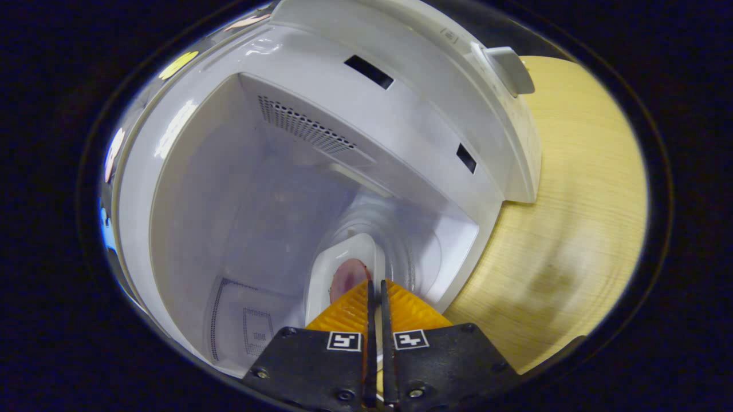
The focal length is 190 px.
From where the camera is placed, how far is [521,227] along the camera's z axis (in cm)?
13.3

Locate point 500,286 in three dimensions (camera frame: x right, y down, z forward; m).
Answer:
(0.122, 0.079, 0.124)

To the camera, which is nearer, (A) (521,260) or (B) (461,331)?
(B) (461,331)

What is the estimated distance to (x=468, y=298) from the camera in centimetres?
14.2

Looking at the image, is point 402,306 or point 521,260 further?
point 521,260

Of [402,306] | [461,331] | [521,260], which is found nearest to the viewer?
[461,331]

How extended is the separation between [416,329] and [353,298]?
0.050 m

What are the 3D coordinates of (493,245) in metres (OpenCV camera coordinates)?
(0.125, 0.040, 0.151)

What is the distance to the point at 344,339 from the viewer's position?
2.37 inches

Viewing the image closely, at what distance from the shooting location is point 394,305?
0.099 meters

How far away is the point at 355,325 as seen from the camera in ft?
0.254

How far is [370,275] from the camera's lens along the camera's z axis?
14.5 centimetres

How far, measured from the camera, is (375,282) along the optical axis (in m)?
0.132

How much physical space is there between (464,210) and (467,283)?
0.318 feet

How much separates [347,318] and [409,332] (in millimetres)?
37

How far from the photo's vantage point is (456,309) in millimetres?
145

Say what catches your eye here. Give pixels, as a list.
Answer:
- glass turntable (421, 252)
- white dish (338, 260)
